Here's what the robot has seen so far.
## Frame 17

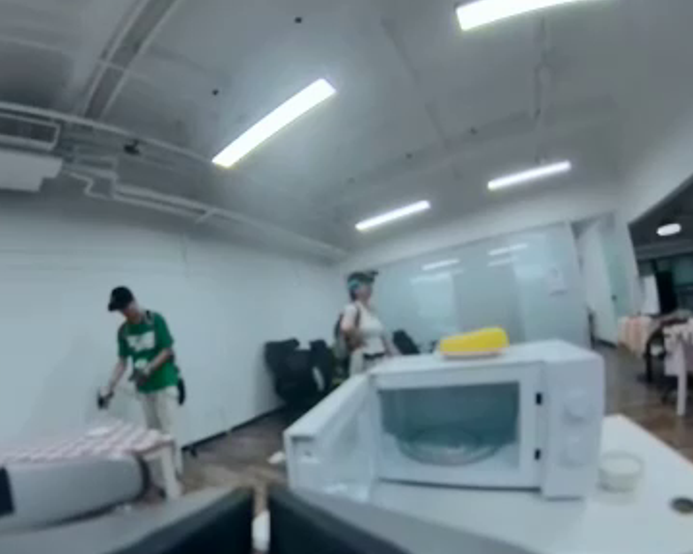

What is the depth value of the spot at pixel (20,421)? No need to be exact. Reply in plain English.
Around 1.2 metres.
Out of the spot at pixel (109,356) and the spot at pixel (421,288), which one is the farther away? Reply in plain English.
My answer is the spot at pixel (421,288).
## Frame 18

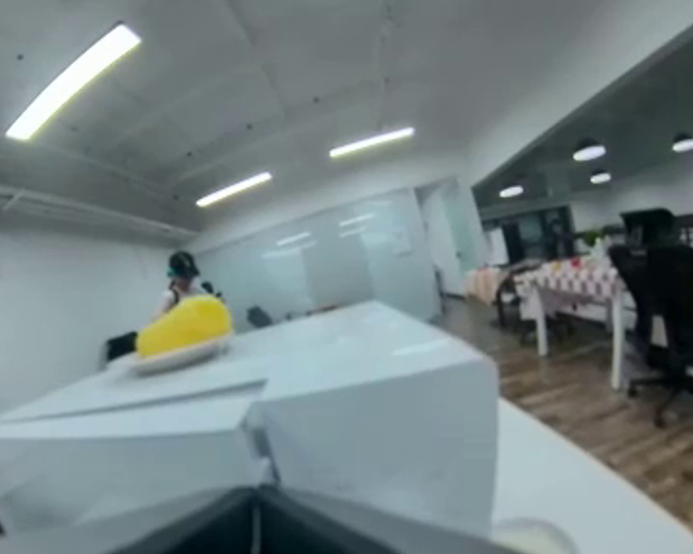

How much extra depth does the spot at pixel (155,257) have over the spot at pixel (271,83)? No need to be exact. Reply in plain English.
Close to 0.9 metres.
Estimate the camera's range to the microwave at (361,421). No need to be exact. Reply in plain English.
I'd estimate 0.1 metres.
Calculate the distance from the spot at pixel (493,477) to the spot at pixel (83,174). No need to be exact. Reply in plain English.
It comes to 4.8 metres.
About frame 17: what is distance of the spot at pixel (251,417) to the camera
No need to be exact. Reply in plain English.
The spot at pixel (251,417) sits about 3.5 metres away.
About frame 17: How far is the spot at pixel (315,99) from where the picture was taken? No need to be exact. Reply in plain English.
The camera is 2.2 metres from the spot at pixel (315,99).
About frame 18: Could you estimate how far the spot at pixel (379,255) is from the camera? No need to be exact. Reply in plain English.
5.3 metres, roughly.
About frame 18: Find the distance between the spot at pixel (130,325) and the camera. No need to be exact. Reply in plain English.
Its depth is about 3.3 metres.
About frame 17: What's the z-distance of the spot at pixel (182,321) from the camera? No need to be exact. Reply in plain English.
About 3.0 metres.
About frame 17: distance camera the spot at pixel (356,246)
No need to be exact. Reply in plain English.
The spot at pixel (356,246) sits about 6.7 metres away.
